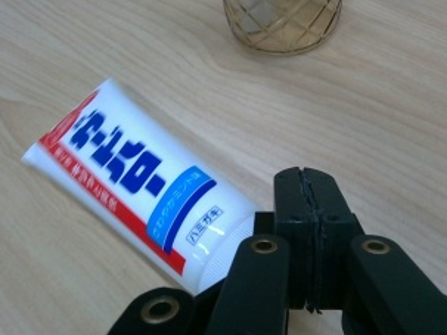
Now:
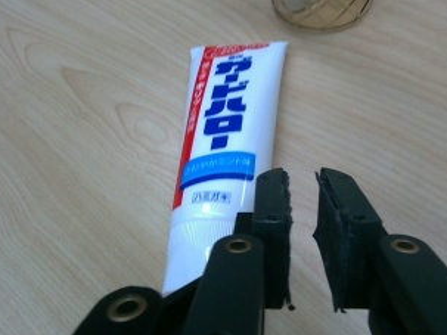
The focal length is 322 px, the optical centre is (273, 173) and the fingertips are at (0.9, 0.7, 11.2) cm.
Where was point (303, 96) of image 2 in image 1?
[258, 130]
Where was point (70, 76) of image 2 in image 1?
[3, 107]
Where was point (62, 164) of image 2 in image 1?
out of view
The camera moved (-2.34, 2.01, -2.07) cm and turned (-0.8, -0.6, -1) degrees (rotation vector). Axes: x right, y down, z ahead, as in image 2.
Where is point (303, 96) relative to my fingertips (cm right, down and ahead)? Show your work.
Match in image 1: (258, 130)
Lens distortion: small
Without the rotation = (258, 130) rotated by (0.8, 0.6, 1) degrees = (262, 125)
Parallax in x = 262 - 303 = -41 px
Pixels from centre = 262 - 273 = -11 px
Depth = (focal length * move right - pixels from centre * move ahead) / parallax = (322 * (-2.34) - (-11) * (-2.07)) / (-41) = (-753.48 - 22.77) / (-41) = -776.25 / (-41) = 18.9 cm
Right of the camera = (x - centre x) * depth / focal length = (303 - 273) * 18.9 / 322 = 1.8 cm
Down from the camera = (y - centre y) * depth / focal length = (96 - 173) * 18.9 / 322 = -4.5 cm
Offset = (right, down, depth) - fingertips = (1.8, -4.5, 18.9) - (0.9, 0.7, 11.2) = (0.9, -5.2, 7.7) cm
Would closing now pinch that exact spot? no
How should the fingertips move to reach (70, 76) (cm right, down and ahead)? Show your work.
Match in image 1: (3, 107)
Lens distortion: small
Without the rotation = (3, 107) rotated by (0.8, 0.6, 1) degrees = (9, 98)
Parallax in x = 9 - 70 = -61 px
Pixels from centre = 9 - 273 = -264 px
Depth = (focal length * move right - pixels from centre * move ahead) / parallax = (322 * (-2.34) - (-264) * (-2.07)) / (-61) = (-753.48 - 546.48) / (-61) = -1299.96 / (-61) = 21.3 cm
Right of the camera ~ -13.6 cm
Down from the camera ~ -6.5 cm
Offset = (right, down, depth) - fingertips = (-13.6, -6.5, 21.3) - (0.9, 0.7, 11.2) = (-14.5, -7.2, 10.1) cm
Would closing now pinch that exact spot? no
